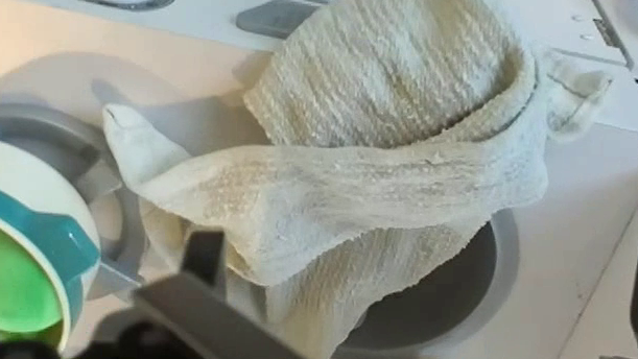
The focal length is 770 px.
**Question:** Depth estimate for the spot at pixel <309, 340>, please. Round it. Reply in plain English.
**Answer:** The distance between the lens and the spot at pixel <309, 340> is 0.43 meters.

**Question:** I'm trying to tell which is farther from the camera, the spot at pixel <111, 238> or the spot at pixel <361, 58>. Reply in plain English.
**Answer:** Out of the spot at pixel <111, 238> and the spot at pixel <361, 58>, the one further from the camera is the spot at pixel <111, 238>.

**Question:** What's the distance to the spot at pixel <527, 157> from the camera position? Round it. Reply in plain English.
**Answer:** The camera's distance to the spot at pixel <527, 157> comes out to 0.33 meters.

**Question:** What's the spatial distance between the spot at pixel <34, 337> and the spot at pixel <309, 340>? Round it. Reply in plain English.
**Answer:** The spot at pixel <34, 337> and the spot at pixel <309, 340> are 0.15 meters apart.

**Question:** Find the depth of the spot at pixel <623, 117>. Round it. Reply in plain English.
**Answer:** The spot at pixel <623, 117> is at a depth of 0.38 meters.

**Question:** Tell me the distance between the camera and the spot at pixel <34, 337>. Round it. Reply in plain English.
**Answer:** The spot at pixel <34, 337> appears at a camera distance of 0.38 meters.

